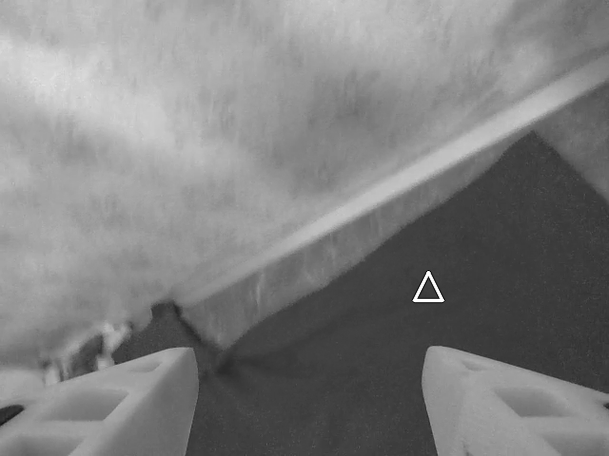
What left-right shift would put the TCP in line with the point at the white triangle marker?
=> Estimate: 9.1 centimetres to the right.
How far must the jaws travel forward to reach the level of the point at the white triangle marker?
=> 16.6 centimetres ahead.
